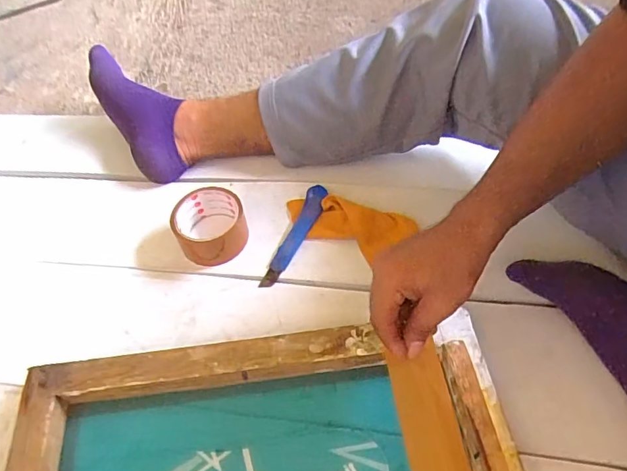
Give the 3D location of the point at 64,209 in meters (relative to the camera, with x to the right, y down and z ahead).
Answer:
(-0.351, -0.036, 0.647)

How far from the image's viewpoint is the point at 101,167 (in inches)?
26.56

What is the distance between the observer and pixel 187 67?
82.5cm

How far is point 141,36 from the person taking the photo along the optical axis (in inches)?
35.16

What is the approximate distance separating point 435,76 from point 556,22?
0.125 metres

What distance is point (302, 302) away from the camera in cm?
56.0

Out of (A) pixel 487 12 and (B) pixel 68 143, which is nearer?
(A) pixel 487 12

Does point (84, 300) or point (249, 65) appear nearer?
point (84, 300)

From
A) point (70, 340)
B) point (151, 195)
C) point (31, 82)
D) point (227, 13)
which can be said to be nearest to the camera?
point (70, 340)

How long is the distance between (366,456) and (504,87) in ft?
1.330

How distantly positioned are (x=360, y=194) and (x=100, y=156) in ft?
1.266

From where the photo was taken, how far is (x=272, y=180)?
2.144 feet

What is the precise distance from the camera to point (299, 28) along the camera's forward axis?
2.865 feet

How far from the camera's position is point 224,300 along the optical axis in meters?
0.558

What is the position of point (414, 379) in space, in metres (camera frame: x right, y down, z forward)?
(0.103, 0.146, 0.483)

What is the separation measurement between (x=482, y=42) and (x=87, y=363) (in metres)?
0.532

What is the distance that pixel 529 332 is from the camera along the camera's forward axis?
51.4 cm

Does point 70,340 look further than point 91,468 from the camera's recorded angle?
Yes

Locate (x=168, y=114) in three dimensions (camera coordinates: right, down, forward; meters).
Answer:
(-0.204, -0.170, 0.651)

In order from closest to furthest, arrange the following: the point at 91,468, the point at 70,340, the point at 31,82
the point at 91,468 → the point at 70,340 → the point at 31,82

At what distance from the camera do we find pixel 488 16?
49.1 centimetres

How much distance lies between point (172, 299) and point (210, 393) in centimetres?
13.0

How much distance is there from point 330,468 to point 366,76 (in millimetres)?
433
